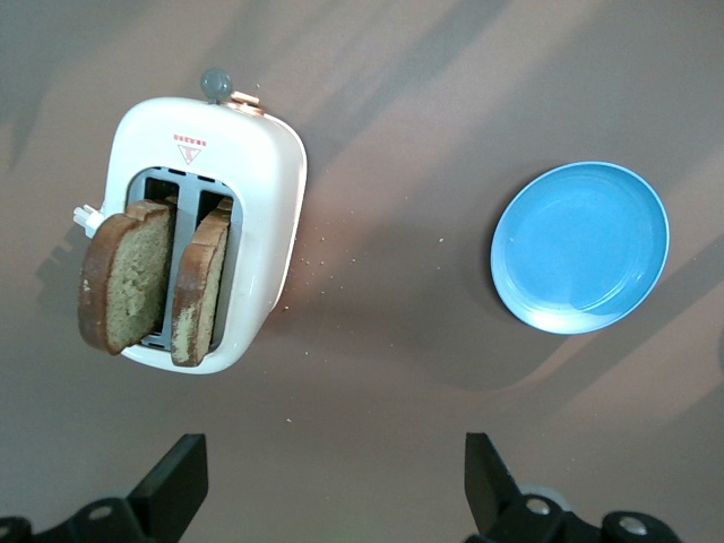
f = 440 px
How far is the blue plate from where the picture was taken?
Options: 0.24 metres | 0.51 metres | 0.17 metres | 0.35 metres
0.51 metres
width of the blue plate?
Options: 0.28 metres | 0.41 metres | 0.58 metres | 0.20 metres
0.20 metres
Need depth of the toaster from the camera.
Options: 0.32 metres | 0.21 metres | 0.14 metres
0.32 metres
